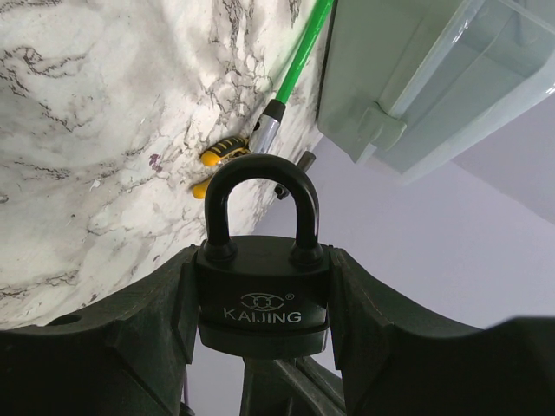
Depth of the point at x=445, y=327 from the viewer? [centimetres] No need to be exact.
6 centimetres
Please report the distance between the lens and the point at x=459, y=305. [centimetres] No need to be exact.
81 centimetres
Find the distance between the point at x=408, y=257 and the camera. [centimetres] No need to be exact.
83 centimetres
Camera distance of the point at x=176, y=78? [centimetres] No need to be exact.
20 centimetres
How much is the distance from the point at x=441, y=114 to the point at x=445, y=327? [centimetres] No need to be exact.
39 centimetres
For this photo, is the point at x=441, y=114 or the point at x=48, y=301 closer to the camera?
the point at x=48, y=301
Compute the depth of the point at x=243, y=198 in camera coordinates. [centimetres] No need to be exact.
53 centimetres
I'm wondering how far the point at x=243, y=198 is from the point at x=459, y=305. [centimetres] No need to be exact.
62 centimetres
